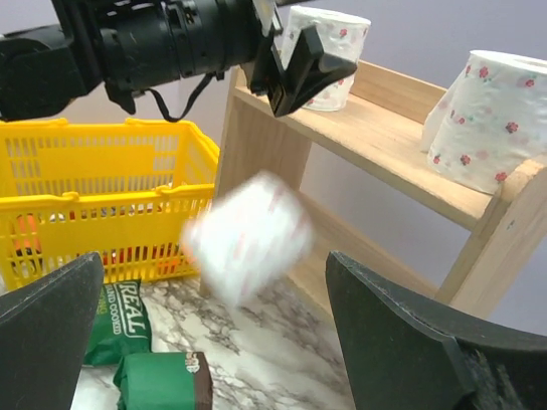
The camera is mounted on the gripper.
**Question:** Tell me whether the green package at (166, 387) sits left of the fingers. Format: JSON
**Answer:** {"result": true}

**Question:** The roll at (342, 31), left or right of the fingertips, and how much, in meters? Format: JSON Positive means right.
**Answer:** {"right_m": 0.148}

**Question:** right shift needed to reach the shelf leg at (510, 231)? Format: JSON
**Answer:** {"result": true}

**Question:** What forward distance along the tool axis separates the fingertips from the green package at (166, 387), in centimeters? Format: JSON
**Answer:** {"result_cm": 7.2}

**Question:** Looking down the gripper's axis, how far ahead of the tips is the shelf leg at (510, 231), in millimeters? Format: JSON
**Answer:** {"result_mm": 131}

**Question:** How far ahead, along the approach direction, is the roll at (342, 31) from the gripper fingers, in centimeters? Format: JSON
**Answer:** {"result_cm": 39.2}

